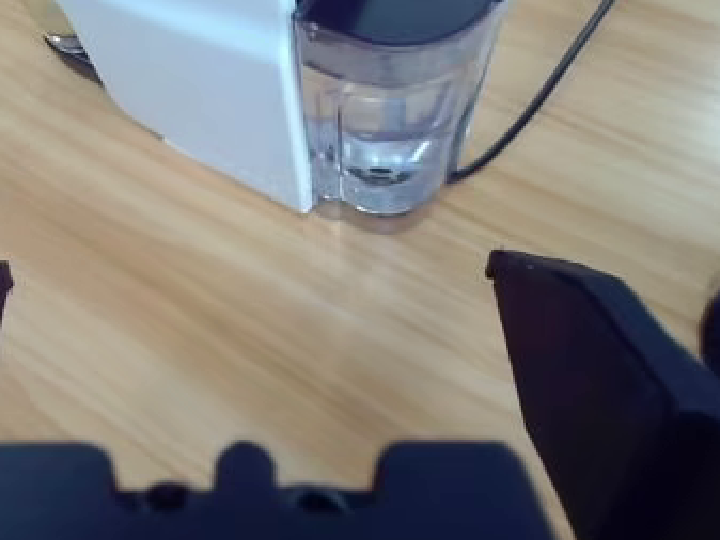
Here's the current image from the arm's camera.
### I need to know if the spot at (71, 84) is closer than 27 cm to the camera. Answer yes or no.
No.

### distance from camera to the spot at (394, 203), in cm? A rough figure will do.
About 38 cm.

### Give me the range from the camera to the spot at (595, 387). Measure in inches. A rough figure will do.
About 4 in.

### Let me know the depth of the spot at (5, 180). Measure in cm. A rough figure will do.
About 43 cm.

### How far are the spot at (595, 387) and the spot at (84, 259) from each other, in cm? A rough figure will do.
About 38 cm.

